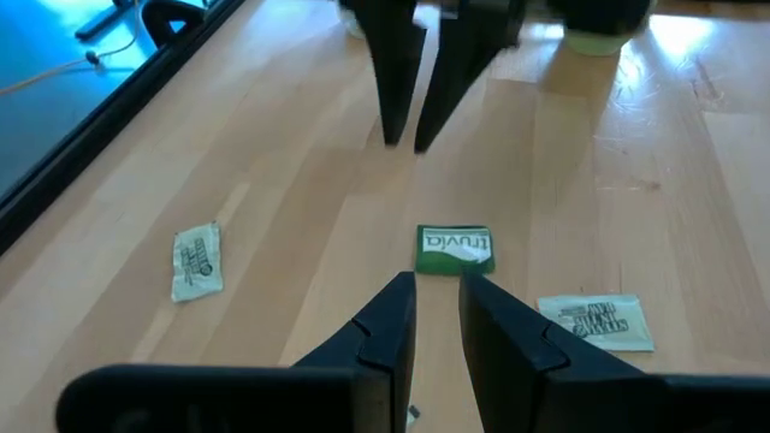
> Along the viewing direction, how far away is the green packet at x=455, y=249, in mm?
269
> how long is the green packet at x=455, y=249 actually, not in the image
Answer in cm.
5.3
